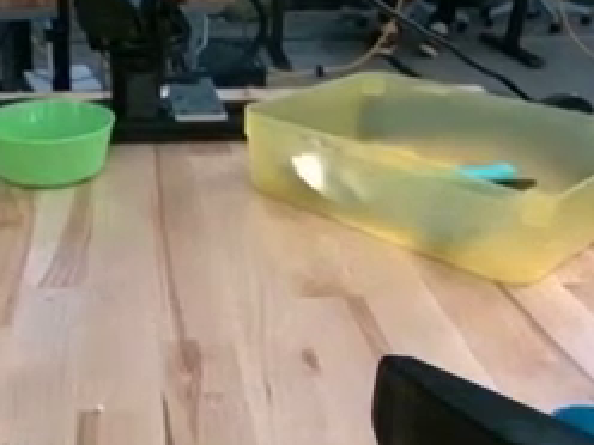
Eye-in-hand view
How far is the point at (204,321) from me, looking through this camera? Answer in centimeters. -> The point at (204,321) sits about 47.1 cm away.
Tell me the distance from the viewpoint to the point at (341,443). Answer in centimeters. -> 38.5 cm.
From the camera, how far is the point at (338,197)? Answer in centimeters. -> 60.7 cm.
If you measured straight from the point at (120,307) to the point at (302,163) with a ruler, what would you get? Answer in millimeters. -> Around 202 mm, point to point.
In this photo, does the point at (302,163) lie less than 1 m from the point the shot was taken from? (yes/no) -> Yes.
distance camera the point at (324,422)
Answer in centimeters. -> 39.9 cm from the camera.
